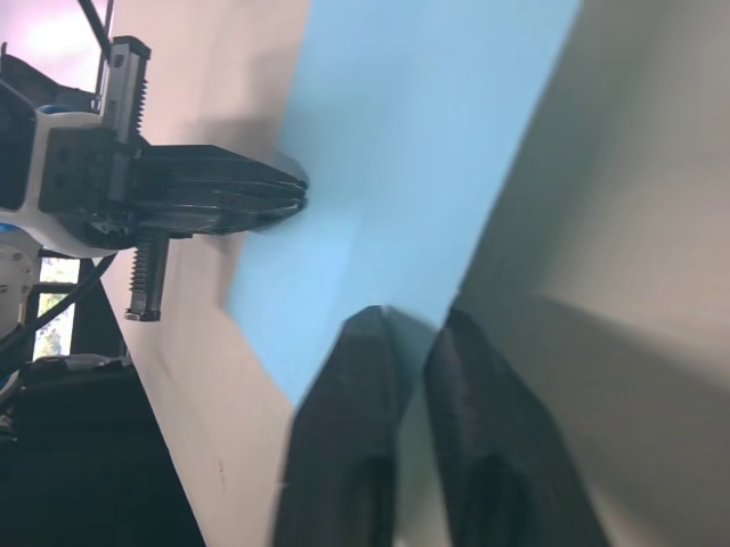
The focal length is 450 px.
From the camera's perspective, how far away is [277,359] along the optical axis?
0.15 m

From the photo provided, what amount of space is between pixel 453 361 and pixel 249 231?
0.14 meters

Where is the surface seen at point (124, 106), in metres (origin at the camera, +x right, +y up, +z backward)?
(-0.095, 0.065, -0.174)

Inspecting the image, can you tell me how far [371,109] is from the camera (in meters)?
0.11

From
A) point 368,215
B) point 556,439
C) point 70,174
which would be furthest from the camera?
point 70,174

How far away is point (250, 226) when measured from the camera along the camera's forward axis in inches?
6.61

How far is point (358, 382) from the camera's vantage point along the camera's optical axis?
0.225ft

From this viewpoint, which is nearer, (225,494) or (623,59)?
(623,59)

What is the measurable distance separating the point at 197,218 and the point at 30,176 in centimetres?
6.1

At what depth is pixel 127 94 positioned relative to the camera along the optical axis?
175 mm

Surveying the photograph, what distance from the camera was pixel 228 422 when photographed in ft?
0.60

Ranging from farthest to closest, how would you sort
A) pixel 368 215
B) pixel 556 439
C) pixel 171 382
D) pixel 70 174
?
pixel 171 382 > pixel 70 174 > pixel 368 215 > pixel 556 439

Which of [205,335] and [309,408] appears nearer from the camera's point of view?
[309,408]

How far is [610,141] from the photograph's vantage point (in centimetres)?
7.7

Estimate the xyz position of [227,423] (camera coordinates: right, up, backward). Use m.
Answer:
(-0.057, -0.064, -0.184)

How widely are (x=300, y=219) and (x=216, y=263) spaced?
8.4 cm

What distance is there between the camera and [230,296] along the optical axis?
0.644 ft

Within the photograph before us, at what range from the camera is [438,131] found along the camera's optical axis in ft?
0.29

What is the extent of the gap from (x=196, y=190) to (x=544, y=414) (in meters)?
0.14

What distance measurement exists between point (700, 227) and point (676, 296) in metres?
0.01

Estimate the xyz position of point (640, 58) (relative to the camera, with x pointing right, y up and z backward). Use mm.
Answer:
(47, 36, -75)

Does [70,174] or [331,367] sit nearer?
[331,367]

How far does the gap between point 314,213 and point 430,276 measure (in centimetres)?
6.6
